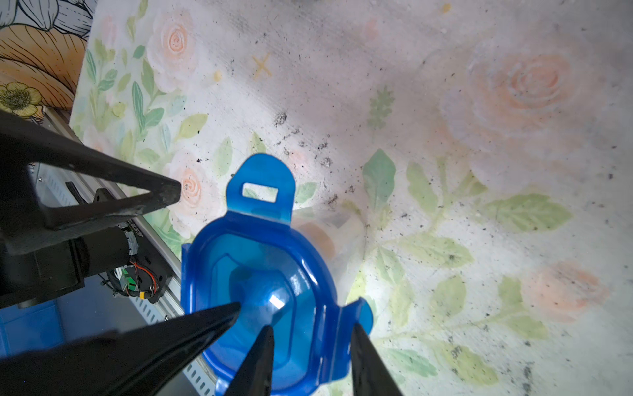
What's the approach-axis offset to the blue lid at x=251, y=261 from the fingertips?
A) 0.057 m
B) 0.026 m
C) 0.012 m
B
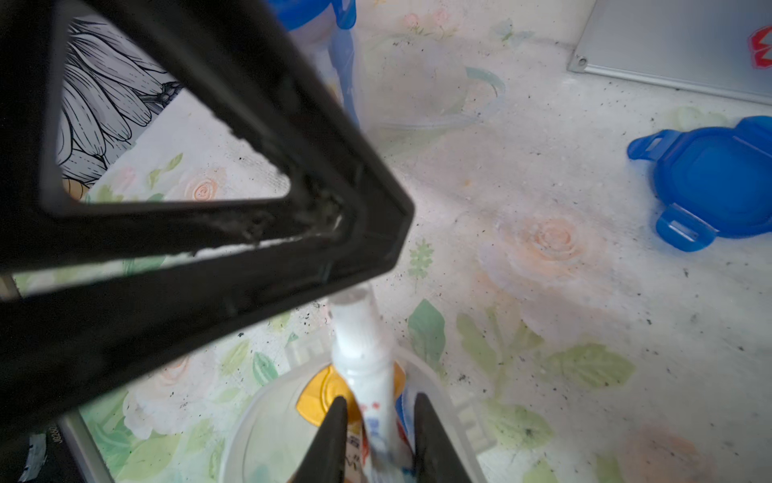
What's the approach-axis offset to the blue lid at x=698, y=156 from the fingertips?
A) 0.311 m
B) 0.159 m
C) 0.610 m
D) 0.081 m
B
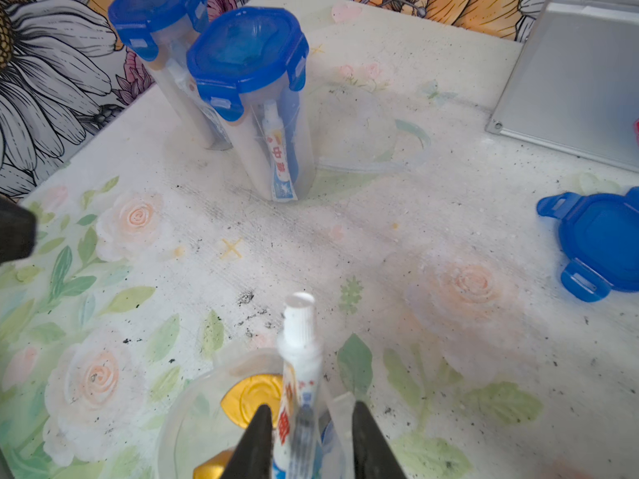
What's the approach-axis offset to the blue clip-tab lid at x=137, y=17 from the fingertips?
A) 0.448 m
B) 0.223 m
B
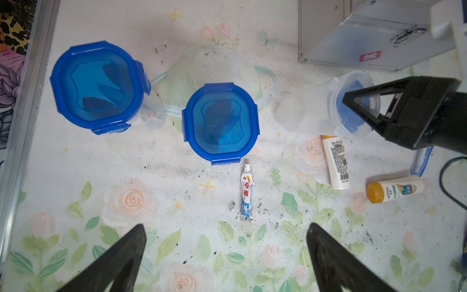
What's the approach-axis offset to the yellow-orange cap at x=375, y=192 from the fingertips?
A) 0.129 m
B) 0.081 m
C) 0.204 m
C
